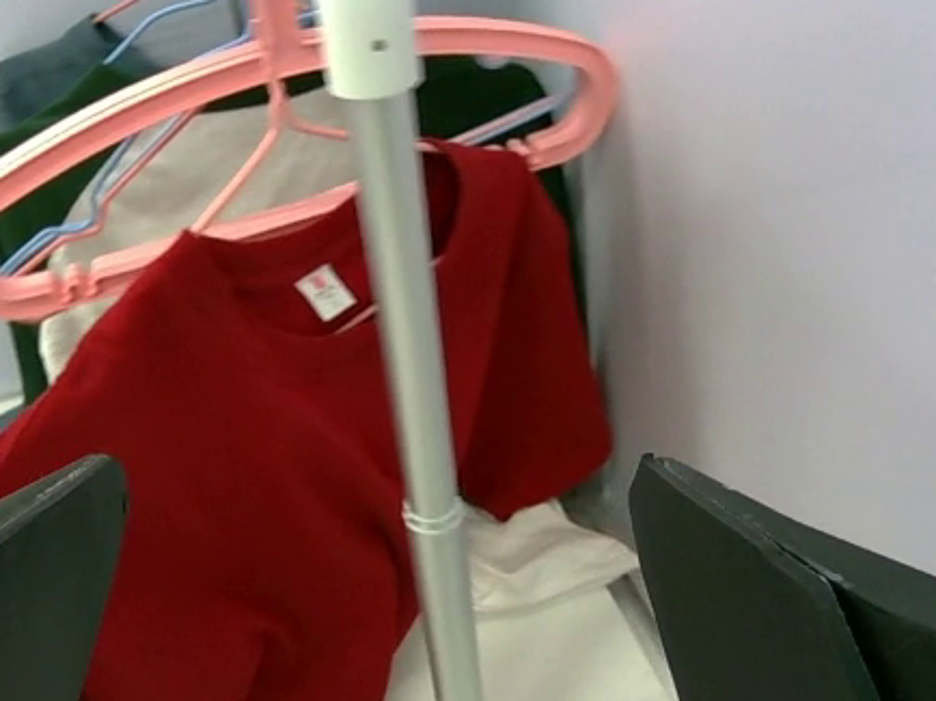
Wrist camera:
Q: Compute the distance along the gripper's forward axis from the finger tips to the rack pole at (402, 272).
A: 109 millimeters
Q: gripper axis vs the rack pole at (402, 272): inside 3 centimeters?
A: No
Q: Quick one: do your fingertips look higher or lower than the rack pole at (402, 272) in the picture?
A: Lower
